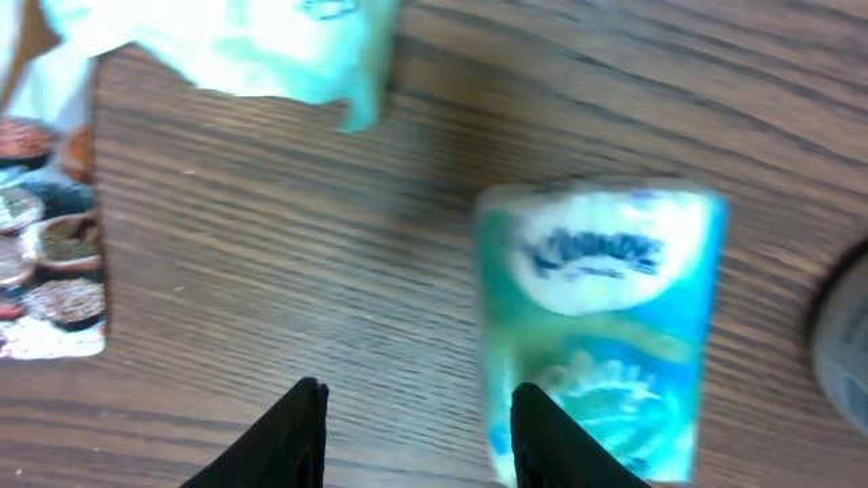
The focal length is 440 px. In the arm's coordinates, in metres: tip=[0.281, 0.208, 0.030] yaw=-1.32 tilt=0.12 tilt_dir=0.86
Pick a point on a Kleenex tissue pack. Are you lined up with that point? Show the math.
Kleenex tissue pack: at (598, 246)
Going straight down, the gripper lands at: (439, 320)
Offset right in the image ≈ 0.034 m
Offset up in the image ≈ 0.034 m
Image right, in the arm's axes = (cos(yaw), sin(yaw)) = (cos(-1.32), sin(-1.32)) = (0.248, -0.969)
Image up, in the arm's axes = (-sin(yaw), cos(yaw)) = (0.969, 0.248)
Move = offset right · image right + offset up · image up = 0.034 · (0.248, -0.969) + 0.034 · (0.969, 0.248) = (0.041, -0.025) m
New position = tip + move = (0.281, 0.208) + (0.041, -0.025) = (0.322, 0.183) m
Distance to move = √(0.041² + (-0.025)²) = 0.048 m
Lined up (within 0.02 m)? 0.048 ≥ 0.02, so no
